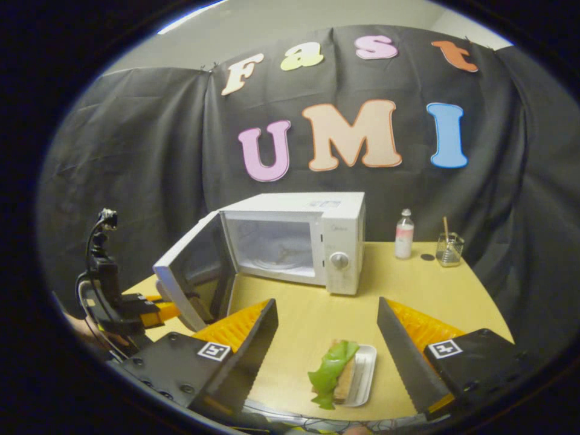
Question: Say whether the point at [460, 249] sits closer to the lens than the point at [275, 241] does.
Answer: yes

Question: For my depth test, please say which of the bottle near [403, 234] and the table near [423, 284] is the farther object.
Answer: bottle

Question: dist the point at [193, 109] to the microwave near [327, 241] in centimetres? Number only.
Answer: 99.1

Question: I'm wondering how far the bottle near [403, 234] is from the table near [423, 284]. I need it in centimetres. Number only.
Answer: 21.3

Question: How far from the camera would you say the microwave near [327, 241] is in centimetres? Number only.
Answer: 43.3

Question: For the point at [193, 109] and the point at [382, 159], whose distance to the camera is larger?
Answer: point at [193, 109]

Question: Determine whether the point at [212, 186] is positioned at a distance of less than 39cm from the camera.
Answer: no

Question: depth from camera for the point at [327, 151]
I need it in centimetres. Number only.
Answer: 71.4

